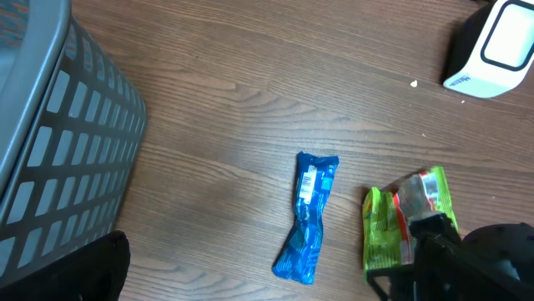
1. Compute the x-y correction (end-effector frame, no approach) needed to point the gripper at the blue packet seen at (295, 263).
Right by 1.5 in and down by 9.4 in.
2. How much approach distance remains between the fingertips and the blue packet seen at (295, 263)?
About 8.0 in.
